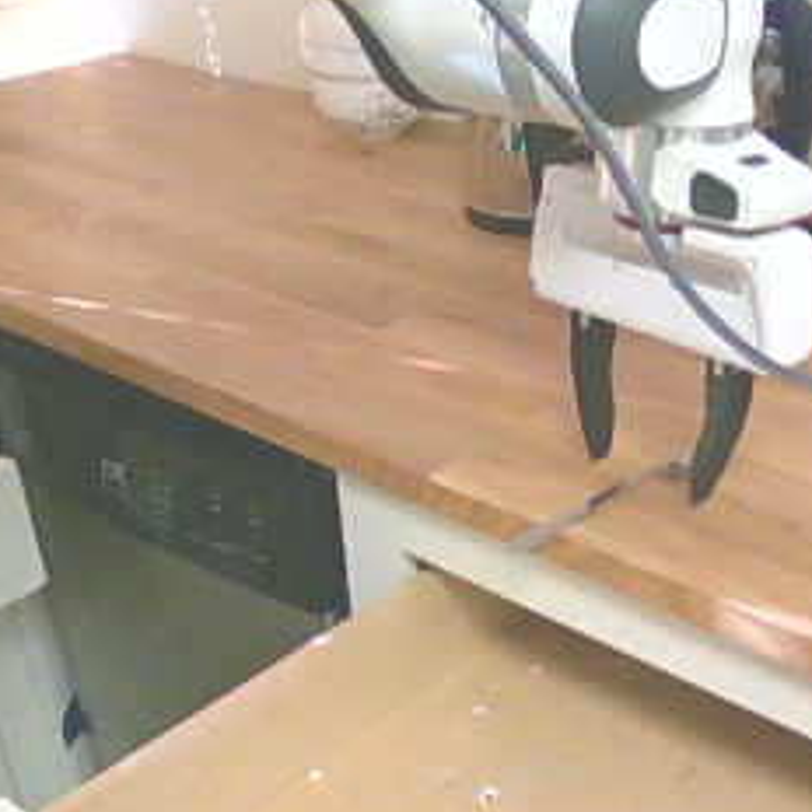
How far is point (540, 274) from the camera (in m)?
0.85
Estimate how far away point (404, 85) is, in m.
0.71
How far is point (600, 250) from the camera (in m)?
0.81
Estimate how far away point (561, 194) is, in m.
0.82
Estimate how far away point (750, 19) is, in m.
0.71
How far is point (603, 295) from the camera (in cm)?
81.8
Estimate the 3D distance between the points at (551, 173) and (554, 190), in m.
0.02
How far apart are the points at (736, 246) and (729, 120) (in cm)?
6.8
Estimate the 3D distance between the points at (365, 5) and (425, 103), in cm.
6.7
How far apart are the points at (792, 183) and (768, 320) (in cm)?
7.2
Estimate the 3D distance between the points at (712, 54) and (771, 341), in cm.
15.1
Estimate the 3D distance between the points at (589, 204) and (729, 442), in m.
0.16
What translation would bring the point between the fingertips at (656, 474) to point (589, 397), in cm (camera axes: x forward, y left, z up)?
0.8, 4.1, 4.9
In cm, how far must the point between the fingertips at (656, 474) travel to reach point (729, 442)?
6.5
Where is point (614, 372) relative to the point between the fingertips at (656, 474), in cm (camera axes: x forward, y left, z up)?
0.1, 2.6, 6.4
